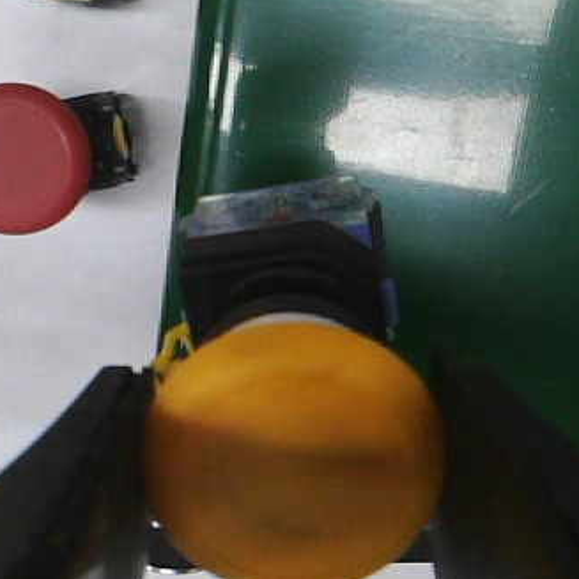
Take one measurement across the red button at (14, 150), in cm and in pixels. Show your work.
Actual size ~ 3.7 cm
Opposite edges: (14, 84), (14, 232)
Size in the image = 232 - 84 = 148 px
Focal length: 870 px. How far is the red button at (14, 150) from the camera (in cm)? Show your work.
Depth = focal length * actual size / size in the image = 870 * 3.7 / 148 = 21.8 cm
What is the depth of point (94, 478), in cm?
9.2
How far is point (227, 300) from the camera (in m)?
0.143
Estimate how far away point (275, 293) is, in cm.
13.9
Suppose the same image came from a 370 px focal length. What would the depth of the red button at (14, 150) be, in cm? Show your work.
Depth = focal length * actual size / size in the image = 370 * 3.7 / 148 = 9.2 cm
